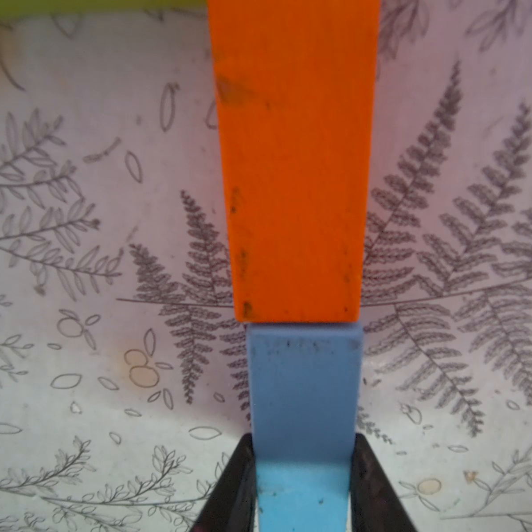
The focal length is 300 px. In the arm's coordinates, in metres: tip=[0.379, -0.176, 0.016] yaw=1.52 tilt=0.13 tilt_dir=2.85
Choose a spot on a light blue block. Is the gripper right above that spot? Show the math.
Light blue block: pixel (303, 392)
Spot straight below the gripper: (305, 444)
Gap right in the picture ≈ -0.001 m
Gap up in the picture ≈ 0.028 m
Picture right, in the arm's axes = (cos(yaw), sin(yaw)) = (cos(1.52), sin(1.52)) = (0.051, 0.999)
Picture up, in the arm's axes = (-sin(yaw), cos(yaw)) = (-0.999, 0.051)
Move = gap right × picture right + gap up × picture up = -0.001 × (0.051, 0.999) + 0.028 × (-0.999, 0.051) = (-0.028, 0.000) m
Target = tip + move = (0.379, -0.176) + (-0.028, 0.000) = (0.351, -0.176) m
Distance to move = √((-0.028)² + 0.000²) = 0.028 m
Lined up (within 0.02 m)? 0.028 ≥ 0.02, so no
